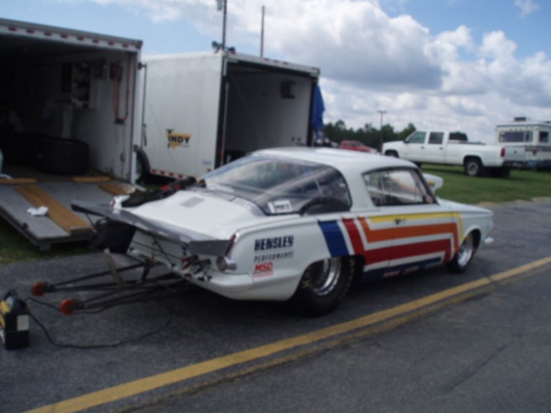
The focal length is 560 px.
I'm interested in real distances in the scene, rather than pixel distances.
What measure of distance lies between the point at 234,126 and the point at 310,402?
10714mm

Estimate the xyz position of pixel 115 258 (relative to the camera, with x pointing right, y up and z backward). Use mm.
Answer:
(-1916, -622, -6699)

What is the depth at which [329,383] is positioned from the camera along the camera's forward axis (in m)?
3.88

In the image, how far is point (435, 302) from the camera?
5.97 m

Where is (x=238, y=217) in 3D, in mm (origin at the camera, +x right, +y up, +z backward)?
(-299, -87, -4551)

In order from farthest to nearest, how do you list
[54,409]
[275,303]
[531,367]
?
[275,303] → [531,367] → [54,409]

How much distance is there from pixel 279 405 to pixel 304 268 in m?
1.39

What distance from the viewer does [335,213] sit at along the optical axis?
5.06 metres

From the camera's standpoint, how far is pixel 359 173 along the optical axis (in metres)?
5.52

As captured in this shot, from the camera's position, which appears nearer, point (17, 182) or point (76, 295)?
point (76, 295)

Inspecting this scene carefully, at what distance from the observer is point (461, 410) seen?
3.66 meters

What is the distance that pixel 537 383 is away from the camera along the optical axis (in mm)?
4184

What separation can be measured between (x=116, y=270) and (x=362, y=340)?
216cm

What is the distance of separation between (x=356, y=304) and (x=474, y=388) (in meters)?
1.80

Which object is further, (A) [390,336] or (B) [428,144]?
(B) [428,144]

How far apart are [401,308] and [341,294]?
82cm

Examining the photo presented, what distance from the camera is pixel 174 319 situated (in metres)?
4.78

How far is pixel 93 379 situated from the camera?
11.9 ft

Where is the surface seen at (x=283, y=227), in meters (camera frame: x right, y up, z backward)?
(0.06, -0.17, -4.54)

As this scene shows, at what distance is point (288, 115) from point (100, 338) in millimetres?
8732

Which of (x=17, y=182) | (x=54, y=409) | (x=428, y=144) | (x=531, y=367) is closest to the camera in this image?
(x=54, y=409)

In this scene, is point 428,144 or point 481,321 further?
point 428,144

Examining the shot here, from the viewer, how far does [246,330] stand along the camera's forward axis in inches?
186
